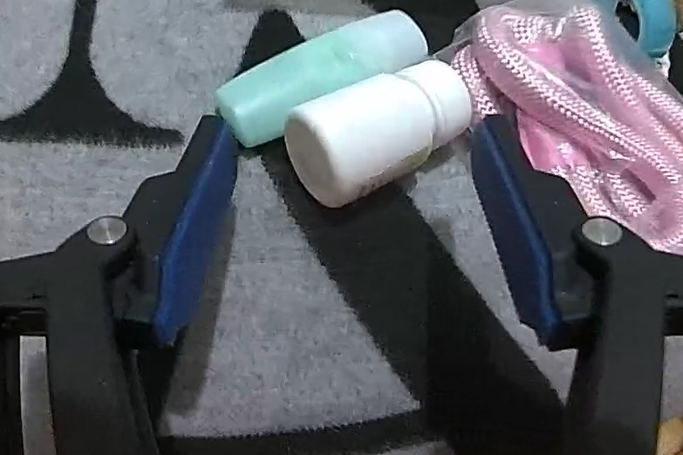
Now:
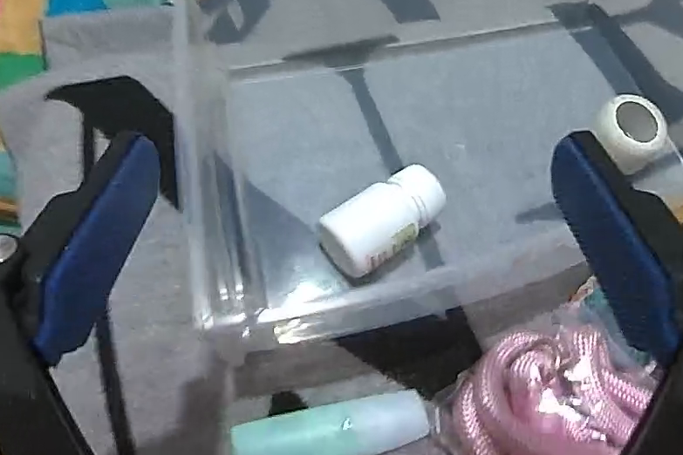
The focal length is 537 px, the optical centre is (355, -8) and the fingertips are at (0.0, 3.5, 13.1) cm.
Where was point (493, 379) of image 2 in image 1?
[494, 24]
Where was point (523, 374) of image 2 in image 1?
[525, 21]
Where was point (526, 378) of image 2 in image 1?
[528, 24]
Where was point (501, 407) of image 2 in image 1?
[501, 42]
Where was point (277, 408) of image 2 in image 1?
[269, 33]
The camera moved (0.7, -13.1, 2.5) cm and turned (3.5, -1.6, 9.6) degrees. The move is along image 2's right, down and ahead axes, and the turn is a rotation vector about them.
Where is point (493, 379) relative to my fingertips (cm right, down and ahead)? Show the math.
In image 1: (494, 24)
Lens distortion: too large to triangulate
Depth by eye ≈ 15.3 cm
Right of the camera ≈ 5.0 cm
Down from the camera ≈ 14.1 cm
Offset = (right, down, depth) - fingertips = (5.0, 14.1, 15.3) - (0.0, 3.5, 13.1) = (5.0, 10.6, 2.2) cm
Is that point where the fingertips would close? no
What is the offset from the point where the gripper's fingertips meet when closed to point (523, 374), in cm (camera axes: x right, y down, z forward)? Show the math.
In image 1: (525, 21)
Lens distortion: too large to triangulate
Depth by eye ≈ 15.3 cm
Right of the camera ≈ 6.2 cm
Down from the camera ≈ 14.0 cm
Offset = (right, down, depth) - fingertips = (6.2, 14.0, 15.3) - (0.0, 3.5, 13.1) = (6.2, 10.5, 2.2) cm
Is that point where the fingertips would close? no
